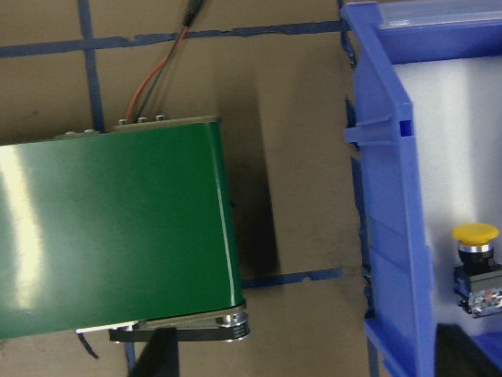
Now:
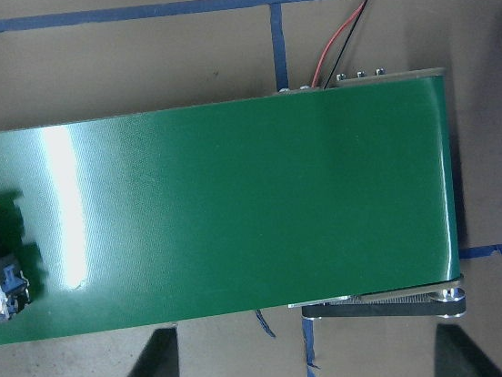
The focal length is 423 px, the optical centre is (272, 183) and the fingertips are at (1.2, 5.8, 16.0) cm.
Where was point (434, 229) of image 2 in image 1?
[214, 259]
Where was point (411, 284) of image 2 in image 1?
[193, 311]
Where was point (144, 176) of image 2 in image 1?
out of view
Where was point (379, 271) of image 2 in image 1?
[163, 299]
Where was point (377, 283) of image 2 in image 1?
[160, 310]
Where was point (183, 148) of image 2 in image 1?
out of view
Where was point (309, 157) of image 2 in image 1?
[88, 194]
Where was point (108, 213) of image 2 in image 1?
out of view
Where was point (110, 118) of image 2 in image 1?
out of view
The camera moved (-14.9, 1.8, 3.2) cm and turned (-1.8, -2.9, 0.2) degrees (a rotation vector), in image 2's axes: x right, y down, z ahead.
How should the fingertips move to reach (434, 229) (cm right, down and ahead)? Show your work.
Match in image 1: (214, 259)
Lens distortion: small
Corrected for the turn = (214, 259) rotated by (1.8, 2.9, -0.2) degrees = (236, 245)
Shift in x = 236 - 434 = -198 px
Pixels from centre = 236 - 272 = -36 px
Depth = (focal length * move right - pixels from centre * move ahead) / shift = (423 * (-14.9) - (-36) * 3.2) / (-198) = (-6302.7 - (-115.2)) / (-198) = -6187.5 / (-198) = 31.2 cm
Right of the camera = (x - centre x) * depth / focal length = (434 - 272) * 31.2 / 423 = 11.9 cm
Down from the camera = (y - centre y) * depth / focal length = (229 - 183) * 31.2 / 423 = 3.4 cm
Offset = (right, down, depth) - fingertips = (11.9, 3.4, 31.2) - (1.2, 5.8, 16.0) = (10.7, -2.4, 15.2) cm
Would the fingertips close on that exact spot? no
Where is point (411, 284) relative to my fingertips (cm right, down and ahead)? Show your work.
Match in image 1: (193, 311)
Lens distortion: small
Corrected for the turn = (193, 311) rotated by (1.8, 2.9, -0.2) degrees = (216, 296)
Shift in x = 216 - 411 = -195 px
Pixels from centre = 216 - 272 = -56 px
Depth = (focal length * move right - pixels from centre * move ahead) / shift = (423 * (-14.9) - (-56) * 3.2) / (-195) = (-6302.7 - (-179.2)) / (-195) = -6123.5 / (-195) = 31.4 cm
Right of the camera = (x - centre x) * depth / focal length = (411 - 272) * 31.4 / 423 = 10.3 cm
Down from the camera = (y - centre y) * depth / focal length = (284 - 183) * 31.4 / 423 = 7.5 cm
Offset = (right, down, depth) - fingertips = (10.3, 7.5, 31.4) - (1.2, 5.8, 16.0) = (9.1, 1.7, 15.4) cm
Would the fingertips close on that exact spot? no
